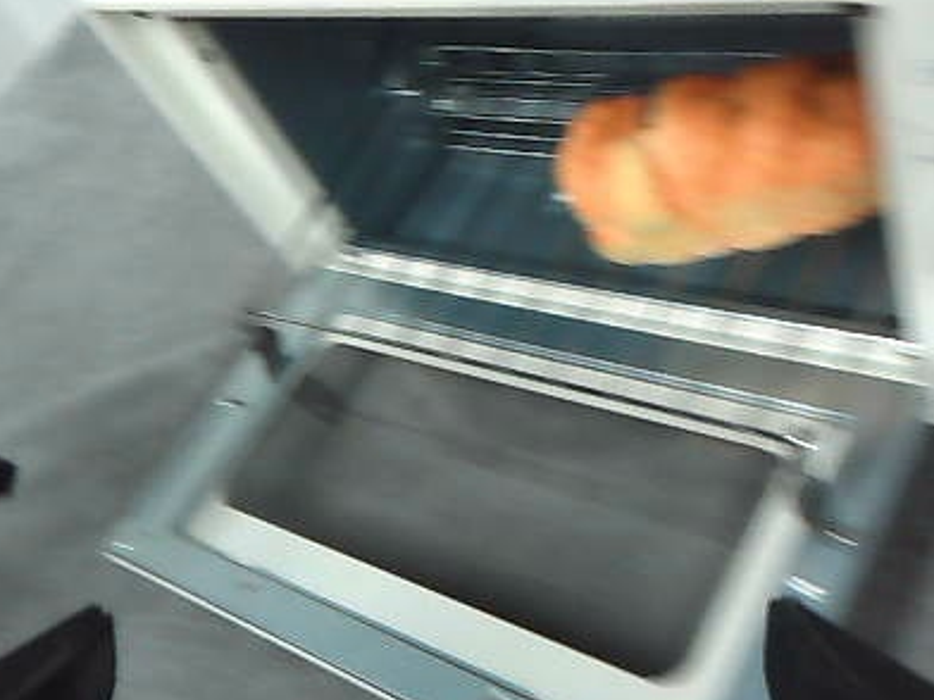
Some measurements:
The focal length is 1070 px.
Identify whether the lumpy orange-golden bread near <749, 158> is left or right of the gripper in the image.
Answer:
right
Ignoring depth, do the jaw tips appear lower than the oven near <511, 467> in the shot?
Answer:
yes
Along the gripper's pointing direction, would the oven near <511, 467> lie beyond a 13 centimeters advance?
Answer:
yes
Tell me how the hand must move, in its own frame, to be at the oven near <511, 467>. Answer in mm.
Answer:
right: 30 millimeters, down: 124 millimeters and forward: 299 millimeters
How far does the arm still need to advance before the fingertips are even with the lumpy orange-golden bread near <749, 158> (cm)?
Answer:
22.4 centimeters
